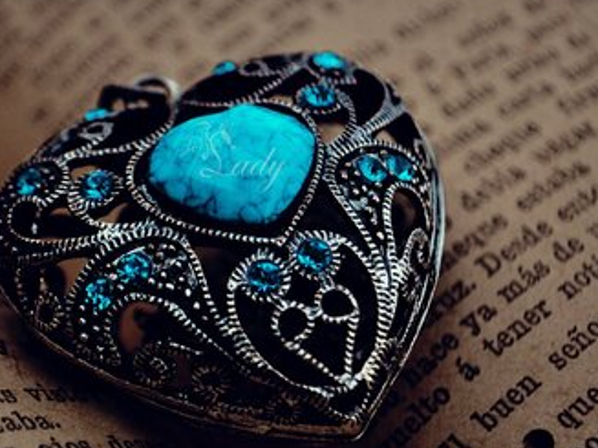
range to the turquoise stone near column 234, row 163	11 cm.
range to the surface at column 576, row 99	13 cm.
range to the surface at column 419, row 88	14 cm.
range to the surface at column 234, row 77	12 cm.
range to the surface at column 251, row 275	10 cm.
